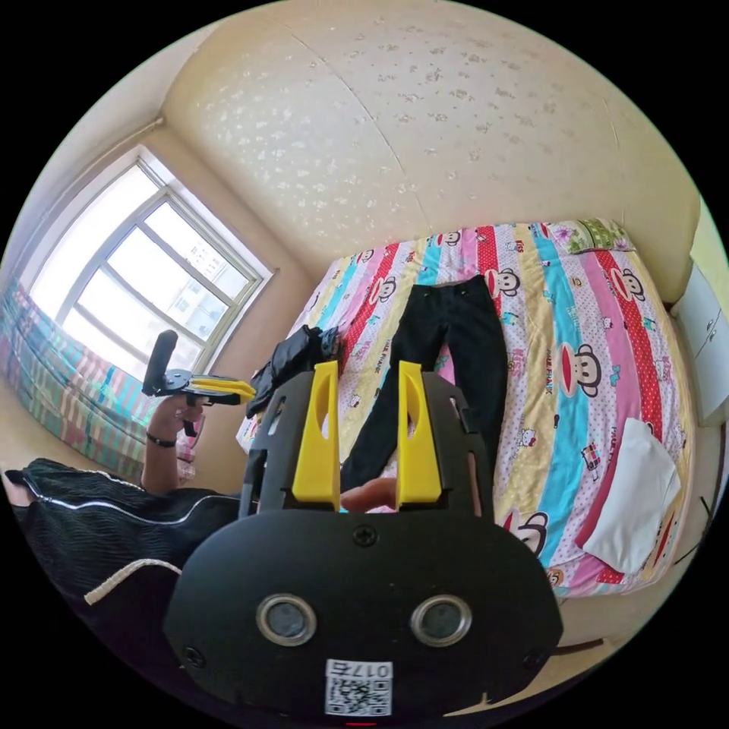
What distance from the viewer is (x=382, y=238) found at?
4.898ft

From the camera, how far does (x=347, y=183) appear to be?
112.5cm

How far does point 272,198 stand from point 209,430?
2.067 meters

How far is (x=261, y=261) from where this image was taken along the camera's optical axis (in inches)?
68.46

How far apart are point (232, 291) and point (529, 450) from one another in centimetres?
246.0

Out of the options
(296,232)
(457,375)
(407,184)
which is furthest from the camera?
(296,232)

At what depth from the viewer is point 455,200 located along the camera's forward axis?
987mm

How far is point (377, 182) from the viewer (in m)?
1.066

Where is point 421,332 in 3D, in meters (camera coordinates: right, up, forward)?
(0.250, 0.161, 0.875)

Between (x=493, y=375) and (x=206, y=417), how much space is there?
199.5 centimetres

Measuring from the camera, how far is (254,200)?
139.8 centimetres

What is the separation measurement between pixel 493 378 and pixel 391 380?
0.388m

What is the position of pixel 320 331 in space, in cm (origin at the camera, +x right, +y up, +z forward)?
(-25.4, 23.4, 123.7)

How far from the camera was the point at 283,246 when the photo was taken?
188.0 cm

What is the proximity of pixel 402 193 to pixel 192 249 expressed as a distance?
1870mm

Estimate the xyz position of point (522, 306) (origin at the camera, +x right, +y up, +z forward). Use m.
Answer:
(0.662, 0.267, 0.713)

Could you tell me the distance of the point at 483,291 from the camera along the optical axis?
844 millimetres

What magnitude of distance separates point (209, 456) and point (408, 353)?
185.8 cm

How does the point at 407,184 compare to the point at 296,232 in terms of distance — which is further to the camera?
the point at 296,232

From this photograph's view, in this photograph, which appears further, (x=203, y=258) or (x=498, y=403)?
(x=203, y=258)

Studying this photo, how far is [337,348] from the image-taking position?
3.800 feet

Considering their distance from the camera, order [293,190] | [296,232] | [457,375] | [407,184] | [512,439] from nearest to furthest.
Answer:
[512,439] < [457,375] < [407,184] < [293,190] < [296,232]

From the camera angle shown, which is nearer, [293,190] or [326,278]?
[293,190]
